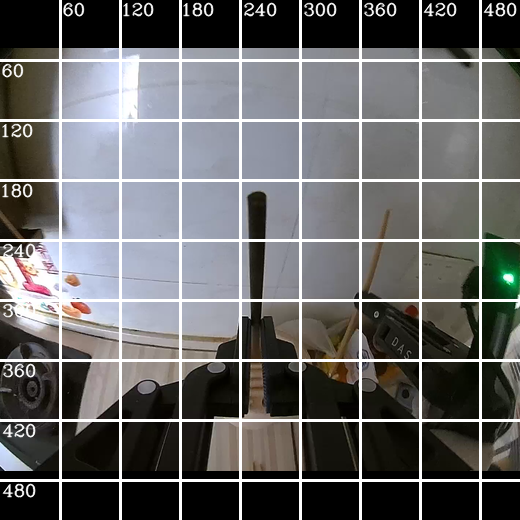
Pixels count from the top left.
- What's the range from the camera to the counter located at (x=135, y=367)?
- 41.6 cm
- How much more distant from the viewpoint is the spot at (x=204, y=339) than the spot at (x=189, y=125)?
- 27.2 cm
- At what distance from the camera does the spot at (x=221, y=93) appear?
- 18.0 cm
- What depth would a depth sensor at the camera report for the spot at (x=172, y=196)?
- 25.6 cm
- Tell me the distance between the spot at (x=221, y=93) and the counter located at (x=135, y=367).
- 54.2 cm
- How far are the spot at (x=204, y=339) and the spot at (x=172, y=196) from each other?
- 33.9 cm
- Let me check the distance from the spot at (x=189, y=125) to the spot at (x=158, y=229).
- 14.7 cm
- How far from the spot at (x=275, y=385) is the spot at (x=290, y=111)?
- 24.1 cm
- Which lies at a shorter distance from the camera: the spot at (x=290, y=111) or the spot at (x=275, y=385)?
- the spot at (x=275, y=385)
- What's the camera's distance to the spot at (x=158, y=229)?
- 28.5 cm
